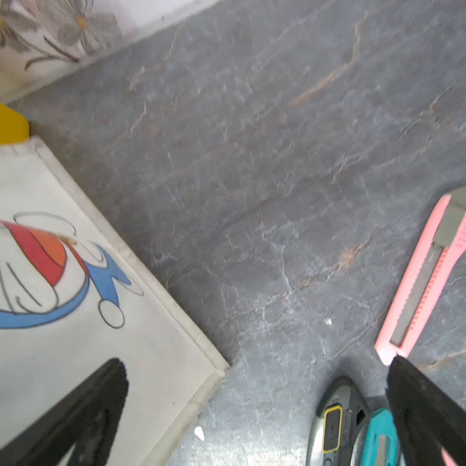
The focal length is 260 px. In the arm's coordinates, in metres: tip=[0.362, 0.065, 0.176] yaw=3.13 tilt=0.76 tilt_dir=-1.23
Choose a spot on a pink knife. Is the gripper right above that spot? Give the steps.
Pink knife: pixel (459, 211)
Going straight down, the gripper lands at: (307, 328)
Gap right in the picture ≈ 0.130 m
Gap up in the picture ≈ 0.093 m
Picture right, in the arm's axes = (cos(yaw), sin(yaw)) = (cos(3.13), sin(3.13)) = (-1.000, 0.012)
Picture up, in the arm's axes = (-sin(yaw), cos(yaw)) = (-0.012, -1.000)
Move = gap right × picture right + gap up × picture up = 0.130 × (-1.000, 0.012) + 0.093 × (-0.012, -1.000) = (-0.131, -0.091) m
Target = tip + move = (0.362, 0.065) + (-0.131, -0.091) = (0.231, -0.026) m
Length of the move = √((-0.131)² + (-0.091)²) = 0.160 m
Lined up (within 0.02 m)? 0.160 ≥ 0.02, so no
